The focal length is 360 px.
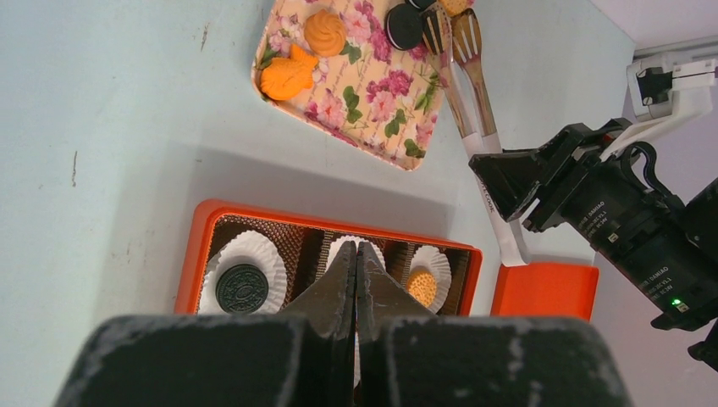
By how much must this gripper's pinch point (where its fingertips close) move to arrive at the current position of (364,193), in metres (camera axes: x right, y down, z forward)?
(0.005, -0.030, 0.253)

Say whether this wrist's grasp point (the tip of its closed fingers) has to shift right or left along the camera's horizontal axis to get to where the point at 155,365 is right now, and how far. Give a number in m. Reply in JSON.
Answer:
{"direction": "left", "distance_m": 0.016}

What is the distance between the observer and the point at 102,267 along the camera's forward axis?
27.6cm

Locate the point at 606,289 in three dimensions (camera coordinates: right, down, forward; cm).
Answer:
(52.2, 18.0, 76.7)

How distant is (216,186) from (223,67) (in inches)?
3.95

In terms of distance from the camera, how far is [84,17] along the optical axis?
250mm

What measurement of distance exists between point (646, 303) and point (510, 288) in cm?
35.9

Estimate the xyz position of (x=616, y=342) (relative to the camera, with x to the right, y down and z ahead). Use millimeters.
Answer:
(531, 285, 748)

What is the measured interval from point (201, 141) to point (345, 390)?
0.941 ft

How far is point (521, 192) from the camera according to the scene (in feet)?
1.039

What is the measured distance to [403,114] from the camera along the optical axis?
0.414 metres

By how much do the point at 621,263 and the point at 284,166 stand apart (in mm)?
287

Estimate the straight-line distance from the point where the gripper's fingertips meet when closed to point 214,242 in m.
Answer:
0.203

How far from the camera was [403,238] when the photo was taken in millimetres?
369

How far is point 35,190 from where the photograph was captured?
248 millimetres

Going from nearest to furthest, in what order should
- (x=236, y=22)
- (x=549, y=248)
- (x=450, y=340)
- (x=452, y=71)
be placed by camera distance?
(x=450, y=340) < (x=236, y=22) < (x=452, y=71) < (x=549, y=248)

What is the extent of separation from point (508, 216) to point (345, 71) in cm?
21.0

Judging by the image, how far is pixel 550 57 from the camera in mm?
564

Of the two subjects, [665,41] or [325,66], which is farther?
[665,41]

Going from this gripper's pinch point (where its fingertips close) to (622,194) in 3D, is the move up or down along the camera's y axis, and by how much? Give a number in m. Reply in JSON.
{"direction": "up", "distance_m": 0.025}

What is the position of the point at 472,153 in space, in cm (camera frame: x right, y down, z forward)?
(11.5, -5.3, 37.5)

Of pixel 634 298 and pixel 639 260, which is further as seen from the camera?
pixel 634 298

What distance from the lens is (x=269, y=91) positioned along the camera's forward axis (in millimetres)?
311

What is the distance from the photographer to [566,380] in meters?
0.030

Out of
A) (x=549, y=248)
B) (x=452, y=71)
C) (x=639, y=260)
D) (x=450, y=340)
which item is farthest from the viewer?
(x=549, y=248)

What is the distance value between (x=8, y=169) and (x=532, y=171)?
0.383 m
